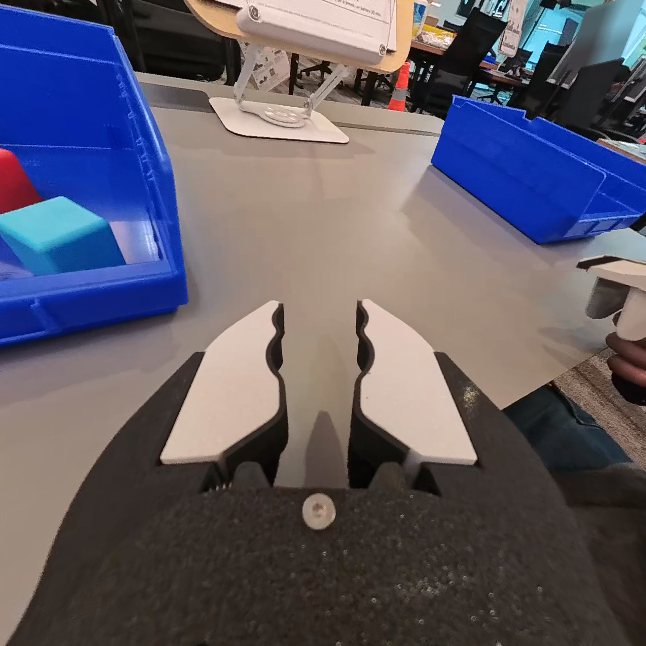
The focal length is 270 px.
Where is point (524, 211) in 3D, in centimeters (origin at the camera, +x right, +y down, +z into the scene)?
(29.8, -16.5, 40.1)

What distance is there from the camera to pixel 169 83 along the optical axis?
0.501 m

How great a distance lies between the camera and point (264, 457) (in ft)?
0.235

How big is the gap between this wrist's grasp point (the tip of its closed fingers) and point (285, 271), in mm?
116

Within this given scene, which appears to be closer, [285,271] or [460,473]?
[460,473]

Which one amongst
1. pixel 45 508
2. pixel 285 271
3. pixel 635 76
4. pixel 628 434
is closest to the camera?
pixel 45 508

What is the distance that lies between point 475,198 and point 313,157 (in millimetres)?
283

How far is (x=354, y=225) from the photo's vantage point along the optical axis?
32.4 cm

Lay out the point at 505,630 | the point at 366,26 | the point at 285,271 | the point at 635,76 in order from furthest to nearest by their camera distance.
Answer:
the point at 635,76 → the point at 366,26 → the point at 285,271 → the point at 505,630

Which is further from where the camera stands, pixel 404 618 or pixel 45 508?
pixel 45 508

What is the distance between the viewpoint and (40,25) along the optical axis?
235 mm

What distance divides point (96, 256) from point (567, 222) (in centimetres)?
51.2

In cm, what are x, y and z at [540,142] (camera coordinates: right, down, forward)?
(28.9, -23.9, 36.0)

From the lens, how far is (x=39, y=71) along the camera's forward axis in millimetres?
250

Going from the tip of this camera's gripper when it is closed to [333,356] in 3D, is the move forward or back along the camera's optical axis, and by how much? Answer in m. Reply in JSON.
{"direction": "forward", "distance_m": 0.056}

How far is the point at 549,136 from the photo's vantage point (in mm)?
509

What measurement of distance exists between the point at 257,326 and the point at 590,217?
0.490m

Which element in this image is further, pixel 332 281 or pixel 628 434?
pixel 628 434

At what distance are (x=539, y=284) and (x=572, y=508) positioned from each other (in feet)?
0.766

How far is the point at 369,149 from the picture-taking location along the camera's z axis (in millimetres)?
510

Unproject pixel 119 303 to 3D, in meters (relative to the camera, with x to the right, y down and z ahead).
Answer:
(-0.112, -0.010, 0.150)

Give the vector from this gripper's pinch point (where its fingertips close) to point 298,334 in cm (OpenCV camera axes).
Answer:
(-1.7, 1.8, 6.2)

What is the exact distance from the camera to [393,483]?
0.056 metres

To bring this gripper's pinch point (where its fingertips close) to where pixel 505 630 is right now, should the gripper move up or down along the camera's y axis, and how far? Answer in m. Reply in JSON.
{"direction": "down", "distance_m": 0.052}

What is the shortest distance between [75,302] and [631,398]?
1.451 ft

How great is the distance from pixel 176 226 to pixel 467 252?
330 millimetres

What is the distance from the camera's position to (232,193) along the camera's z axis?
31.1 centimetres
